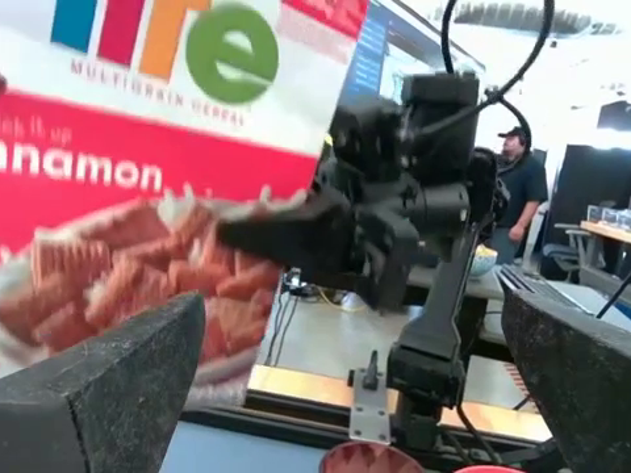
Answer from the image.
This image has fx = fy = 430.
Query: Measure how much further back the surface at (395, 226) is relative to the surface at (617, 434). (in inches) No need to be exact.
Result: 7
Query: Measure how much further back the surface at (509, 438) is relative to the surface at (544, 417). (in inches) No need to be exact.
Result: 18
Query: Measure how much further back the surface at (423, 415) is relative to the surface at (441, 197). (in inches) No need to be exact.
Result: 7
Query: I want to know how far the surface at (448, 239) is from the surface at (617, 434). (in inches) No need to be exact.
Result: 12
